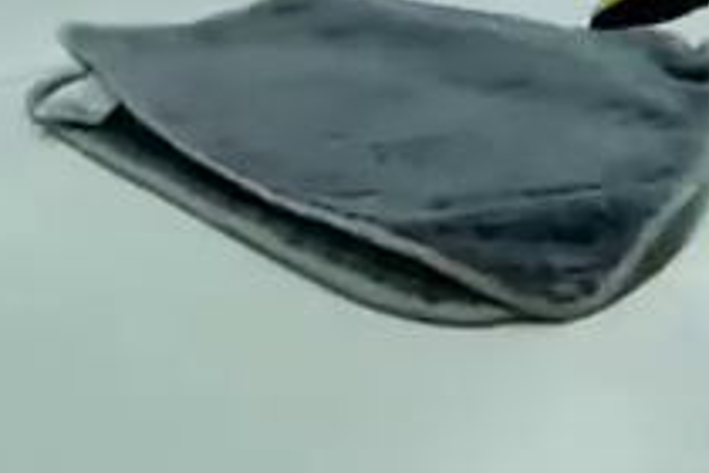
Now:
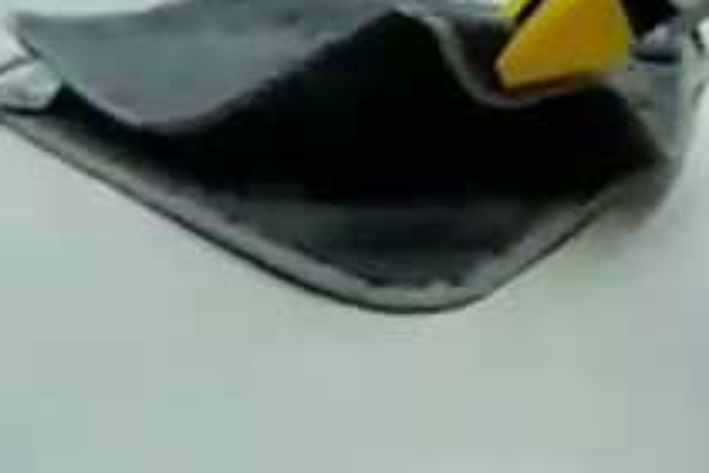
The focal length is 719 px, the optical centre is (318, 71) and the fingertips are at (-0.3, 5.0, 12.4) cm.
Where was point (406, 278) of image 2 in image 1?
[449, 293]
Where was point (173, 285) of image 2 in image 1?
[208, 297]
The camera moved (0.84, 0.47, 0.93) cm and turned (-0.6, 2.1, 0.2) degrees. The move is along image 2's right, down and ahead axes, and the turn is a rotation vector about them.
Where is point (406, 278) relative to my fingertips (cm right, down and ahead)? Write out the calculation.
In image 1: (449, 293)
Lens distortion: too large to triangulate
Depth ≈ 20.5 cm
Right of the camera ≈ 2.6 cm
Down from the camera ≈ 6.1 cm
From the fingertips = (right, down, depth) - fingertips = (2.6, 6.1, 20.5) - (-0.3, 5.0, 12.4) = (2.9, 1.1, 8.1) cm
If I closed now, would that point be between the fingertips? no
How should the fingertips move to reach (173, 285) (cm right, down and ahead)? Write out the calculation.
In image 1: (208, 297)
Lens distortion: too large to triangulate
Depth ≈ 21.1 cm
Right of the camera ≈ -4.4 cm
Down from the camera ≈ 6.6 cm
From the fingertips = (right, down, depth) - fingertips = (-4.4, 6.6, 21.1) - (-0.3, 5.0, 12.4) = (-4.1, 1.6, 8.7) cm
If I closed now, would that point be between the fingertips? no
